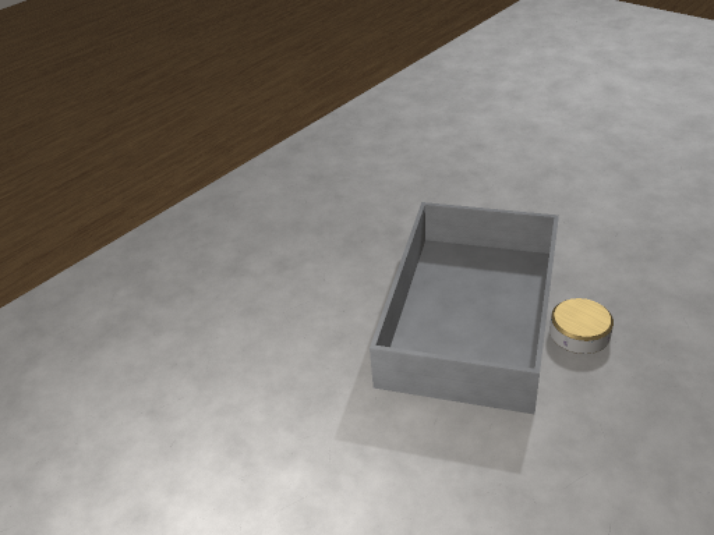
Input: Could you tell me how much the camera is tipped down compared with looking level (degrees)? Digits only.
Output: 40
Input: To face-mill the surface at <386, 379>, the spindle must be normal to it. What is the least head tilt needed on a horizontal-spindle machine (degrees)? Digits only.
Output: 0
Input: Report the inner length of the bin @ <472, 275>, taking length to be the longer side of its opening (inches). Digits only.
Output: 12.6
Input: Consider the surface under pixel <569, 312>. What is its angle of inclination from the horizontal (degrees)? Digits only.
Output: 0
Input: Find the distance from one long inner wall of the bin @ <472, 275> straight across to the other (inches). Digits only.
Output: 8.1
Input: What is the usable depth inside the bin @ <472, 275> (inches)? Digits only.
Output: 2.9
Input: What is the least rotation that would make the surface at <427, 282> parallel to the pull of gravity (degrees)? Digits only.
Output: 90
